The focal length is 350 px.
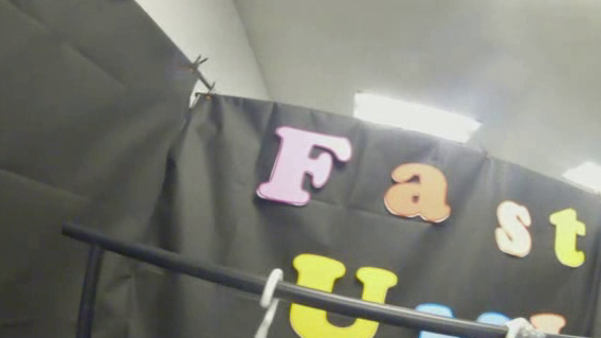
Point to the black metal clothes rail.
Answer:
[383, 310]

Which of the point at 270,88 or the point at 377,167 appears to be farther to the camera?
the point at 270,88

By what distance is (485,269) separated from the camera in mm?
1084

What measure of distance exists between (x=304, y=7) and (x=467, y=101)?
198.0cm

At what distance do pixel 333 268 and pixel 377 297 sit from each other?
18.3 centimetres

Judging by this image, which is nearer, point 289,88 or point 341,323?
point 341,323

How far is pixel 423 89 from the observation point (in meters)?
3.414

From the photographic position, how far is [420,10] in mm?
2383

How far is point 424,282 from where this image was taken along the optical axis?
41.41 inches

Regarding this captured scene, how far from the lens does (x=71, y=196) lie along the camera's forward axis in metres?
0.805

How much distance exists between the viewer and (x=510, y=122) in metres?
3.298

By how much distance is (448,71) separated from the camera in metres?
3.006

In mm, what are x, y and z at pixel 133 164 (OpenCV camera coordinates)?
(-575, -43, 1082)

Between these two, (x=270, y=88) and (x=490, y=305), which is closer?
(x=490, y=305)

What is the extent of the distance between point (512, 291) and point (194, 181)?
4.254ft

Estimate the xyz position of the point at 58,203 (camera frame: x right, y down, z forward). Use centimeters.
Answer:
(-66.1, 6.5, 75.5)

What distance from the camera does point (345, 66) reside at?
11.320 ft

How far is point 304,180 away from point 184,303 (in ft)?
2.142
